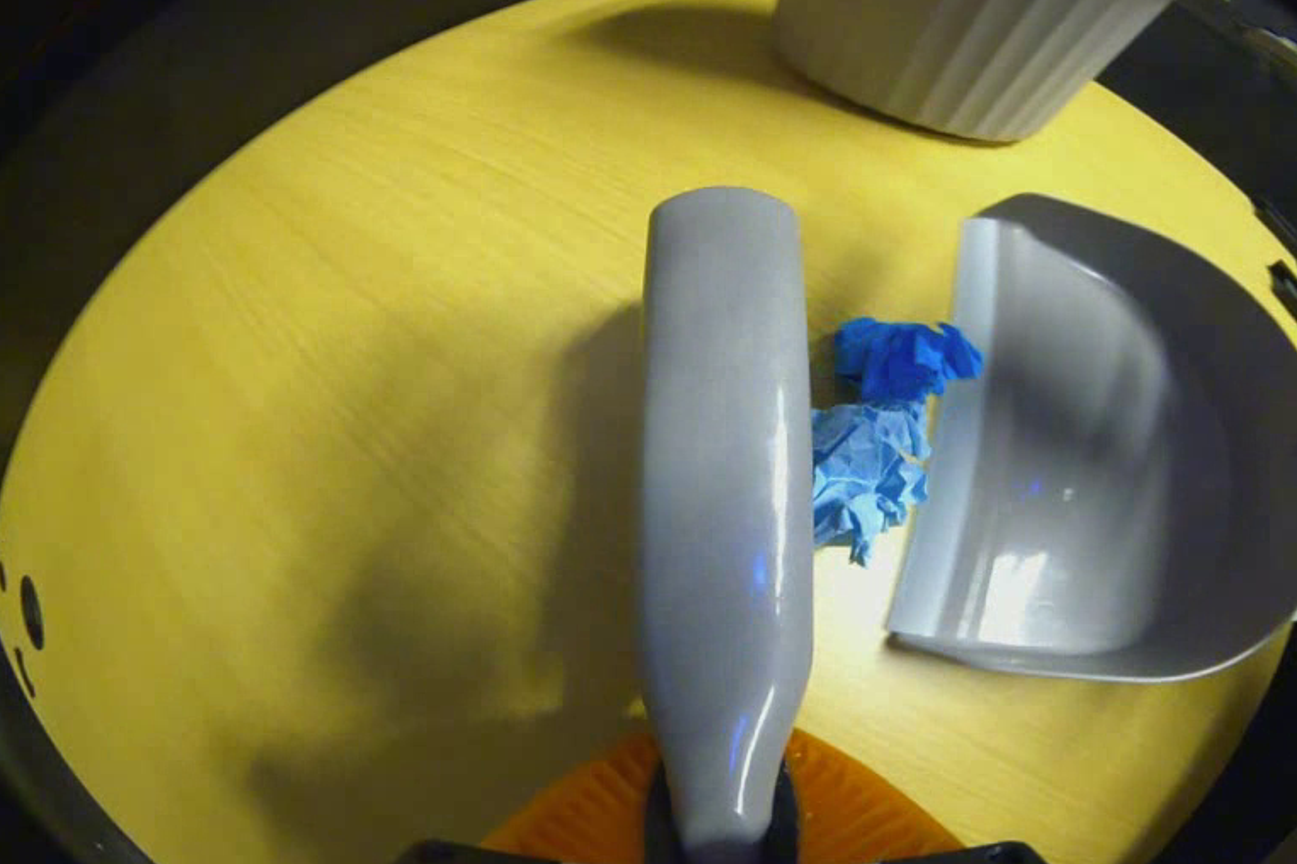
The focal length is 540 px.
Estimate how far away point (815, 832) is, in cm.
8.0
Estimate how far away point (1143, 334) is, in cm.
20.0
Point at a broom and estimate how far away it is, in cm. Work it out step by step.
Location: (726, 494)
Edge pixels: (640, 635), (813, 635)
Apparent span = 813 − 640 = 173 px
Physical span ≈ 3.0 cm
Distance from the camera = focal length × physical span / apparent span = 540 × 3.0 / 173 = 9.4 cm
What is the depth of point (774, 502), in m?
0.093
